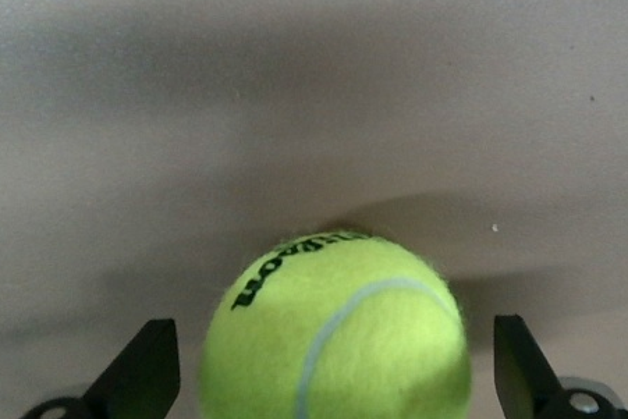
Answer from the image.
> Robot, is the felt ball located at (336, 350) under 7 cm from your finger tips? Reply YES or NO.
YES
